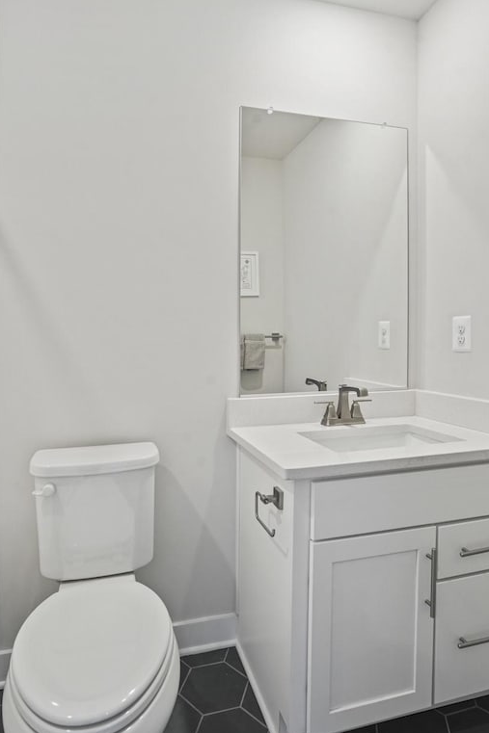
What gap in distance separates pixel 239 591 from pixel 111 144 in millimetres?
1650

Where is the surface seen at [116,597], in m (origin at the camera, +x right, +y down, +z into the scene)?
(-0.35, 0.62, 1.29)

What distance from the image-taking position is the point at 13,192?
1.50 metres

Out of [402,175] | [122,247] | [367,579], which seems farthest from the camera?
[402,175]

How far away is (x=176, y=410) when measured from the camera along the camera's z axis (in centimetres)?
171

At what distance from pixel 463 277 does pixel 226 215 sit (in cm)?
89

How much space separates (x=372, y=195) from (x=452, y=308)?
556mm

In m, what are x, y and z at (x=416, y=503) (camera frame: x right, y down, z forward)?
(0.48, 0.38, 1.34)

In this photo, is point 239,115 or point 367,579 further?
point 239,115

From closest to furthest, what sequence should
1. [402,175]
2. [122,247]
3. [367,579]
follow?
[367,579] → [122,247] → [402,175]

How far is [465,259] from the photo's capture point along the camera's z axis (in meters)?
1.70

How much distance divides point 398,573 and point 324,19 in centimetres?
196

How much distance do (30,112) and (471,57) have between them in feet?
4.96

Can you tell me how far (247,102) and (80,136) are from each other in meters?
0.61

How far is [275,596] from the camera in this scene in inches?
53.8

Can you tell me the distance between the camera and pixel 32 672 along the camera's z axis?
102 centimetres

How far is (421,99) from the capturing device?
1.91m

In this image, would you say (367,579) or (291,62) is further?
(291,62)

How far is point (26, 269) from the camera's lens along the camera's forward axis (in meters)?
1.53

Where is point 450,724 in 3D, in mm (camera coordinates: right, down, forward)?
(615, 1069, 1459)

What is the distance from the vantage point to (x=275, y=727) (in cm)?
138

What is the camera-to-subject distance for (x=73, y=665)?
1.04 m
